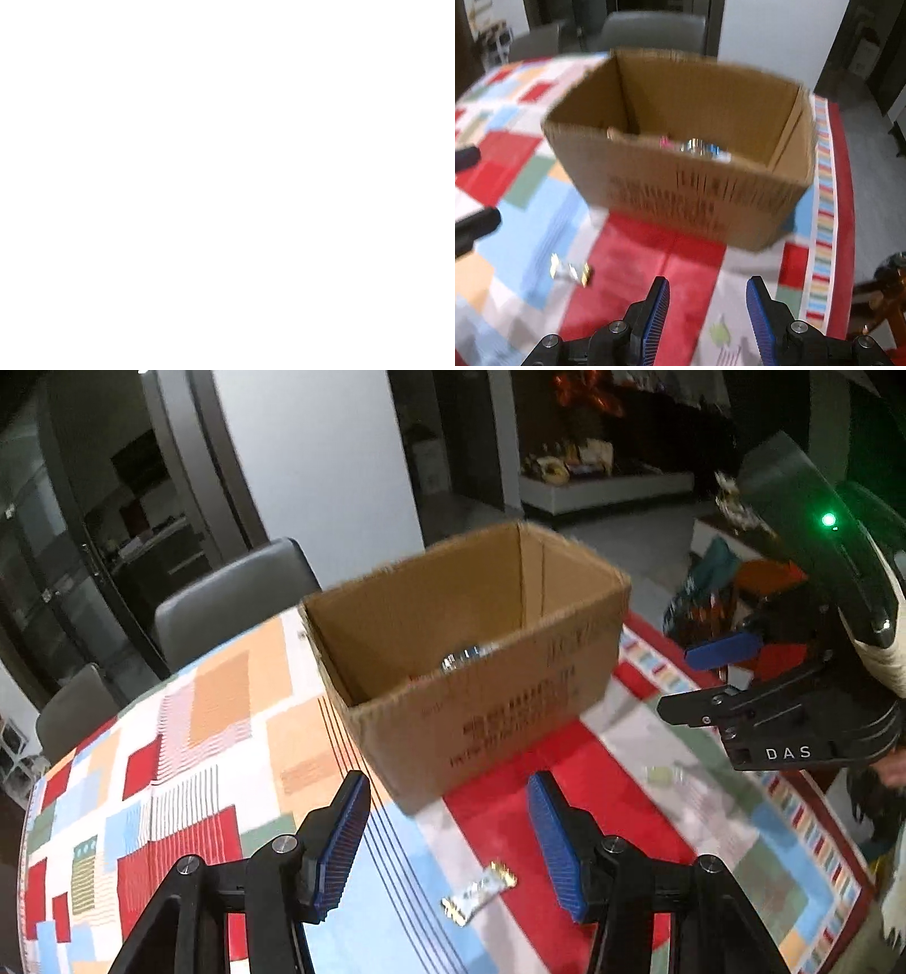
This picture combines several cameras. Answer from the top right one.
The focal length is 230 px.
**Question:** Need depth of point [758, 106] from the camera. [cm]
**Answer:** 26.2 centimetres

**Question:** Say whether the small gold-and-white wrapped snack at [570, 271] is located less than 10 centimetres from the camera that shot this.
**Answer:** no

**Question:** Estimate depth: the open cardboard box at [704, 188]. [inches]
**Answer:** 7.1 inches

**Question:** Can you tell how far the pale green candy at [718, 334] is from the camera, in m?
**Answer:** 0.204 metres

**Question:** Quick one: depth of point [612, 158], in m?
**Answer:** 0.189 metres

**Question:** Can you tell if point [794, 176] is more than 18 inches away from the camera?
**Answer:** no

